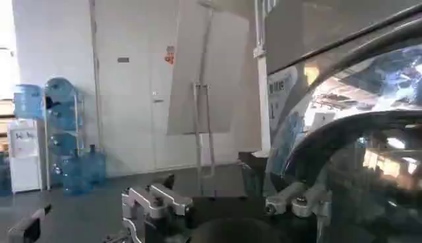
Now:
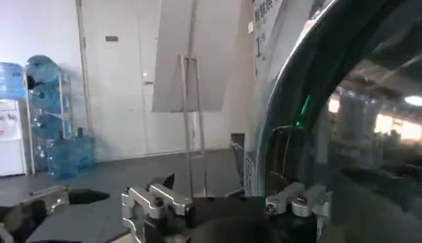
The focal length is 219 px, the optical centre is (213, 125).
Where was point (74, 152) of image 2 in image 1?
[87, 169]
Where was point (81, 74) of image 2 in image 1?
[94, 94]
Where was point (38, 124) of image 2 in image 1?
[55, 142]
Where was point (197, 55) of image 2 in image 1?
[208, 83]
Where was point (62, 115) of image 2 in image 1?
[77, 133]
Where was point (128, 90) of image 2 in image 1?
[138, 108]
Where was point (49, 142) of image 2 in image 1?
[64, 159]
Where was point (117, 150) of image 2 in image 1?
[127, 166]
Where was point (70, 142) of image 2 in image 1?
[83, 158]
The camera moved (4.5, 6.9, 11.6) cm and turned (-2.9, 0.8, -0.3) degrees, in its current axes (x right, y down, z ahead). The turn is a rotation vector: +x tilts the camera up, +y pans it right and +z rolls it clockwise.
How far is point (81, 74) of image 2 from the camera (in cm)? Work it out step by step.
Same point in image 1: (94, 94)
Lens distortion: small
With the camera's turn undone = (94, 94) rotated by (2.9, -0.8, 0.3) degrees = (89, 82)
Parallax in x = 89 − 81 = 8 px, too small to triangulate
Depth ≈ 271.8 cm
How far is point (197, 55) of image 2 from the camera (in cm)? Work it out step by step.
Same point in image 1: (208, 83)
Lens distortion: small
With the camera's turn undone = (208, 83) rotated by (2.9, -0.8, 0.3) degrees = (205, 71)
Parallax in y = 71 − 55 = 16 px
Pixels from centre = 71 − 125 = -54 px
Depth = (focal length × move down − pixels from centre × move ahead) / parallax = (219 × 6.9 − (-54) × 11.6) / 16 = (1511.1 − (-626.4)) / 16 = 2137.5 / 16 = 133.6 cm
